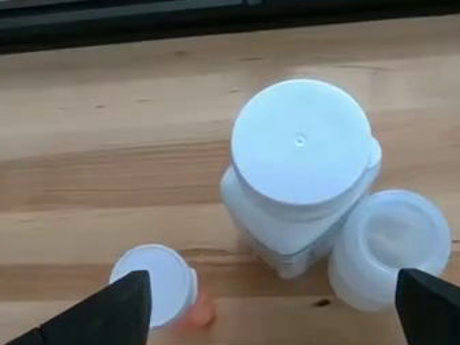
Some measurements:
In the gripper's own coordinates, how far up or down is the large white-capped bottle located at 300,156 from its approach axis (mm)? Up: 27 mm
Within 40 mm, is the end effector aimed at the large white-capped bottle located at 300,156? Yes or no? Yes
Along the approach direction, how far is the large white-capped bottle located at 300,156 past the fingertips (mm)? 23 mm
